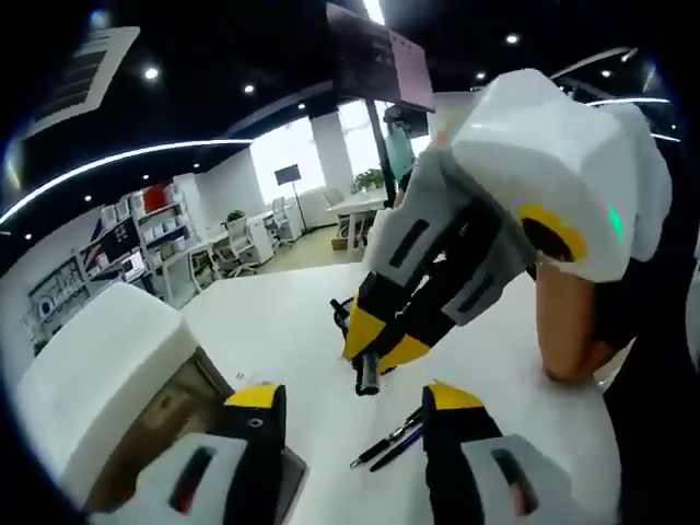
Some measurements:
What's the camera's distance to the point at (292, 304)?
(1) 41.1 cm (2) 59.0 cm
(2)
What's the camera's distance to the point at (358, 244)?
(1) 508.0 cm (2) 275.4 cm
(2)
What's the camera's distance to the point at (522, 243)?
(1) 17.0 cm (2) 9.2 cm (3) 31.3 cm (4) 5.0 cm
(2)
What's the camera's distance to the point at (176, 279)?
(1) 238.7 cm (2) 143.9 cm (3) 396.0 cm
(2)
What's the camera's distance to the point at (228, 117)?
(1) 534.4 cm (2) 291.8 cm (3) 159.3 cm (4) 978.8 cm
(2)
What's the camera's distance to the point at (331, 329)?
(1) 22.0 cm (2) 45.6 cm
(2)
